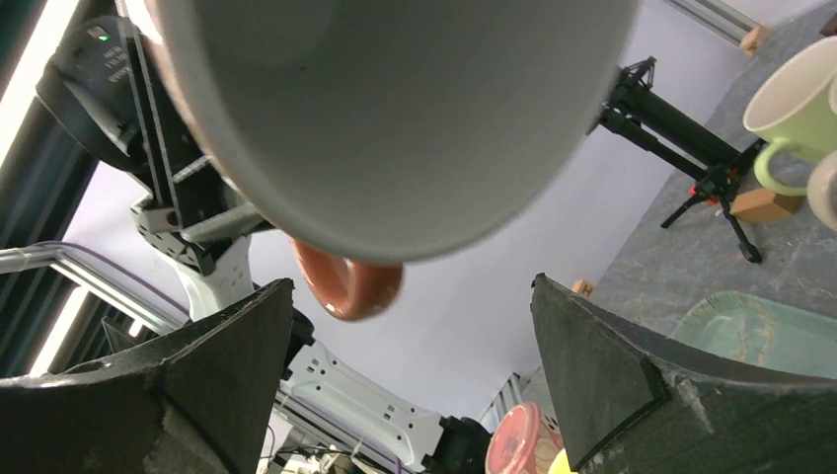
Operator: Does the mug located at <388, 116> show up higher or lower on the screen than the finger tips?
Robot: higher
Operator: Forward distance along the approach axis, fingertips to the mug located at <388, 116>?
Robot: 1.5 cm
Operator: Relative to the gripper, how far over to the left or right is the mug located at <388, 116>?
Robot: 0.6 cm left
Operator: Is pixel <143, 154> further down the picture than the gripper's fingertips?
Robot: no
